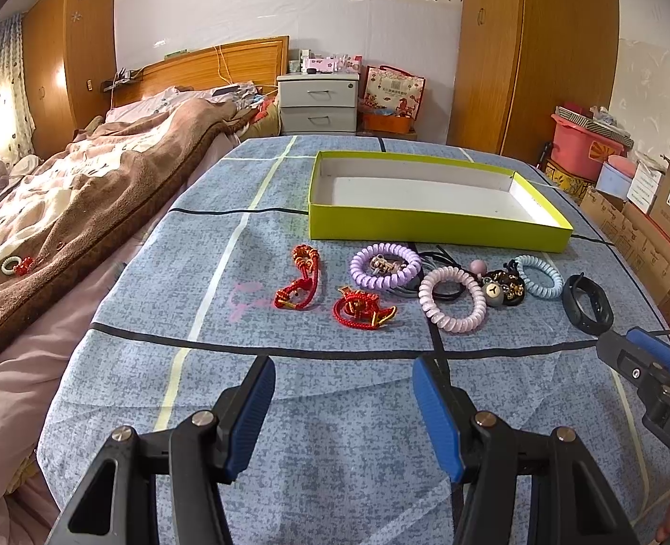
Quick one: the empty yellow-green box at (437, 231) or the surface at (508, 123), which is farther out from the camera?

the surface at (508, 123)

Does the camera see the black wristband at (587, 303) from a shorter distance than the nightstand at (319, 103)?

yes

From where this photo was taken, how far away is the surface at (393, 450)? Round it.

approx. 0.12 metres

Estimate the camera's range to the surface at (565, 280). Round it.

approx. 0.22 metres

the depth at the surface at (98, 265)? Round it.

approx. 0.38 metres

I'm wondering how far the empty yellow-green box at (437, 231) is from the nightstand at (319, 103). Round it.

approx. 1.30 metres

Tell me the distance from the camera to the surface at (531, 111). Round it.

approx. 0.85 metres

